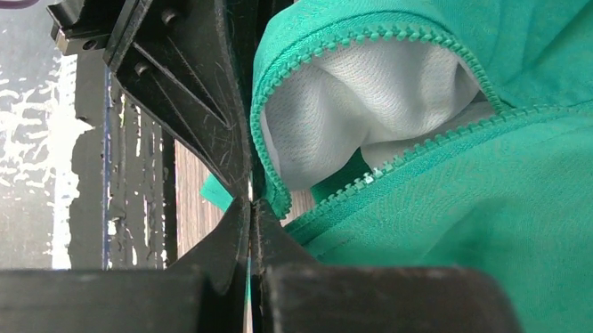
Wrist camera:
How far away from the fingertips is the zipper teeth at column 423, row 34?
Approx. 3.4 in.
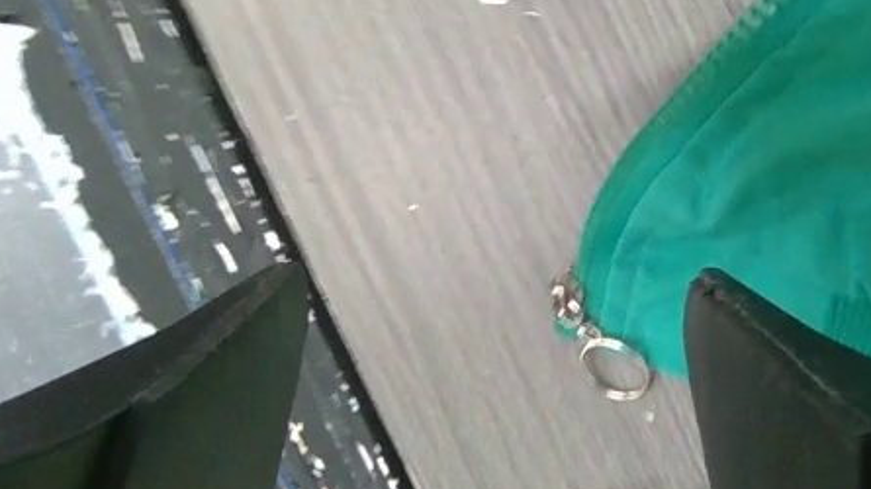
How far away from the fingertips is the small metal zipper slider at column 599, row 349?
Approx. 3.9 in.
